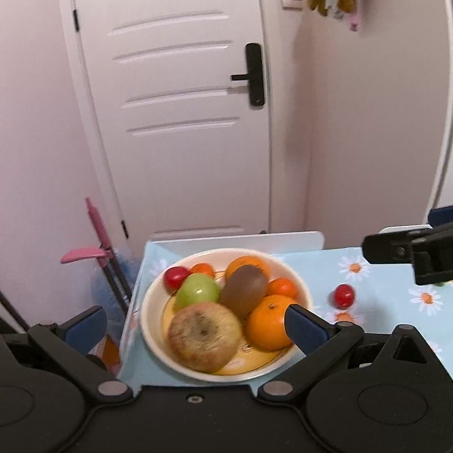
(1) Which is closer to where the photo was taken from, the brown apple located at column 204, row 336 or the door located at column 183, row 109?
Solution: The brown apple.
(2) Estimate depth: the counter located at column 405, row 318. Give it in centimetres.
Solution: 29.4 centimetres.
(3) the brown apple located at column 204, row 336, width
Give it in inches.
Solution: 2.8 inches.
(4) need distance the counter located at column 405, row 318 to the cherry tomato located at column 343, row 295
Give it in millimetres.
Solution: 105 millimetres.
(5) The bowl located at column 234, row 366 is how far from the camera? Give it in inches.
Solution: 11.2 inches.
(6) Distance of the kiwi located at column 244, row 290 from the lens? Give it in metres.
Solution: 0.291 metres.
